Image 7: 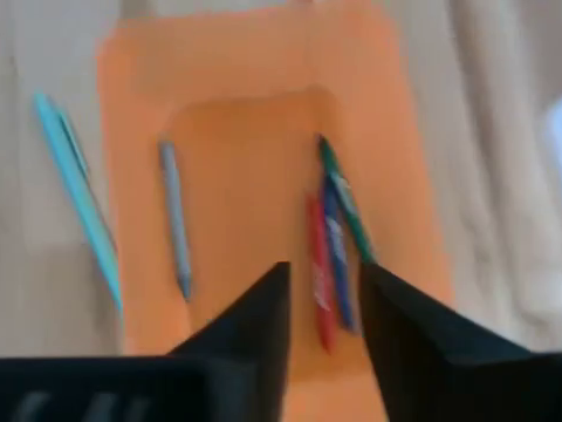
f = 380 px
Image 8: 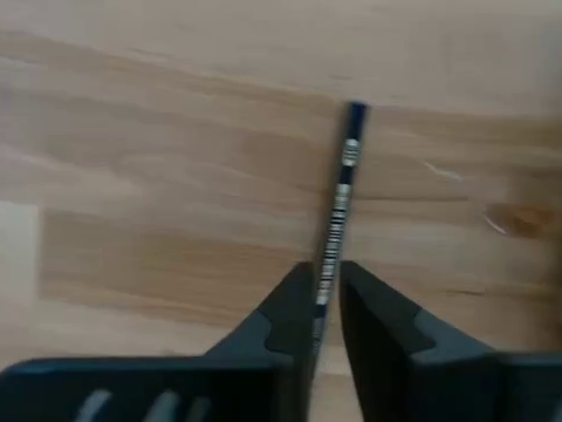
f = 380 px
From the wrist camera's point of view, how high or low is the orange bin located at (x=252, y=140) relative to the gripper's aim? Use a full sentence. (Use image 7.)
From the hand camera's perspective, the orange bin located at (x=252, y=140) is offset from the gripper centerline by 18 millimetres up.
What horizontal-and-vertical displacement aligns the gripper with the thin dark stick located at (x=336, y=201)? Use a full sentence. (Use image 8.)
To center the thin dark stick located at (x=336, y=201) on the tool axis, the gripper moves 4 millimetres to the right and 14 millimetres up.
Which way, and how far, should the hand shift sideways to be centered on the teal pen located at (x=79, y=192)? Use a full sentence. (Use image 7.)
The side-to-side move that centers the gripper on the teal pen located at (x=79, y=192) is 128 millimetres to the left.
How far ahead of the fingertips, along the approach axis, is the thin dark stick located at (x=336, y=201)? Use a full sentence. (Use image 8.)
Measured along the approach axis, the fingertips are short of the thin dark stick located at (x=336, y=201) by 25 millimetres.
